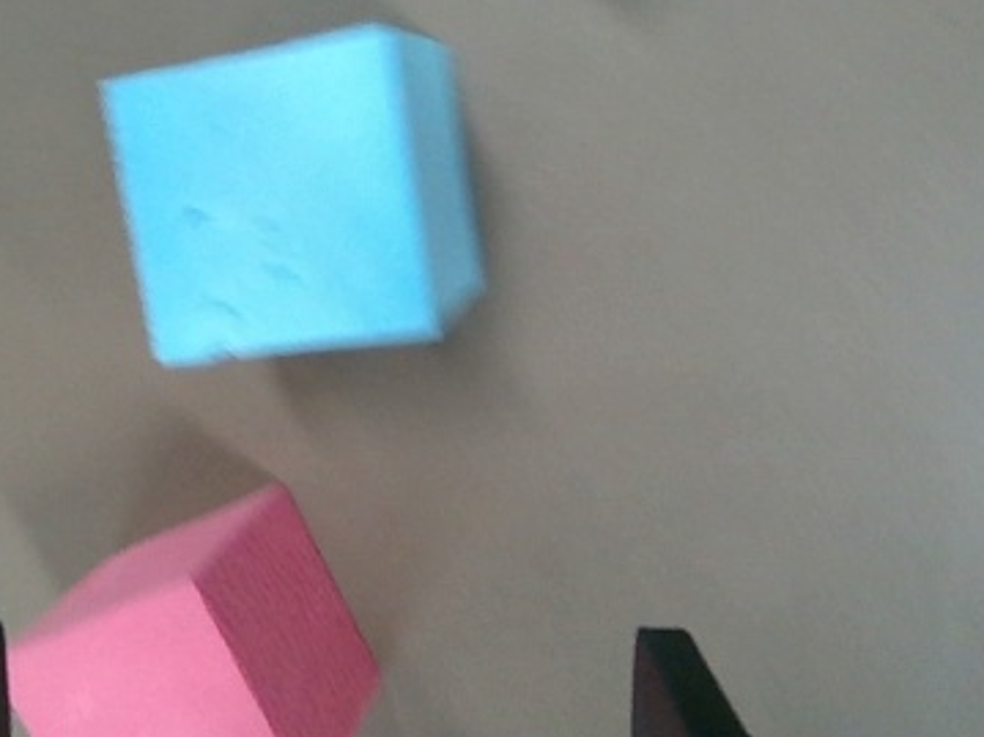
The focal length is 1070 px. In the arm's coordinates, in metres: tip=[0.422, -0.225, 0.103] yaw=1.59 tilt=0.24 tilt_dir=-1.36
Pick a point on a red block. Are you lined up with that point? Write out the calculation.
Red block: pixel (198, 683)
Spot straight below the gripper: (449, 469)
Gap right in the image: about -0.047 m
Gap up in the image: about -0.034 m
Image right, in the arm's axes = (cos(yaw), sin(yaw)) = (cos(1.59), sin(1.59)) = (-0.019, 1.000)
Image up, in the arm's axes = (-sin(yaw), cos(yaw)) = (-1.000, -0.019)
Move = gap right * image right + gap up * image up = -0.047 * (-0.019, 1.000) + (-0.034) * (-1.000, -0.019) = (0.035, -0.046) m
New position = tip + move = (0.422, -0.225) + (0.035, -0.046) = (0.457, -0.271) m
Distance to move = sqrt(0.035^2 + (-0.046)^2) = 0.058 m
Lined up (within 0.02 m)? 0.058 >= 0.02, so no
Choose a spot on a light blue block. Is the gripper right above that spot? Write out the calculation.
Light blue block: pixel (289, 176)
Spot straight below the gripper: (449, 469)
Gap right in the image: about -0.020 m
Gap up in the image: about 0.077 m
Image right, in the arm's axes = (cos(yaw), sin(yaw)) = (cos(1.59), sin(1.59)) = (-0.019, 1.000)
Image up, in the arm's axes = (-sin(yaw), cos(yaw)) = (-1.000, -0.019)
Move = gap right * image right + gap up * image up = -0.020 * (-0.019, 1.000) + 0.077 * (-1.000, -0.019) = (-0.077, -0.021) m
New position = tip + move = (0.422, -0.225) + (-0.077, -0.021) = (0.345, -0.246) m
Distance to move = sqrt((-0.077)^2 + (-0.021)^2) = 0.080 m
Lined up (within 0.02 m)? 0.080 >= 0.02, so no
